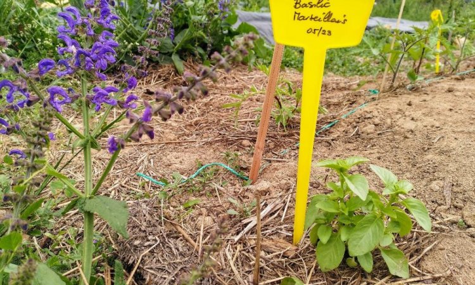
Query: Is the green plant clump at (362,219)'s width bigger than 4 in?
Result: yes
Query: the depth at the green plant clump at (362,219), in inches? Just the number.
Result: 24.9
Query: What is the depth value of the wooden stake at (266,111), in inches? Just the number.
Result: 30.5
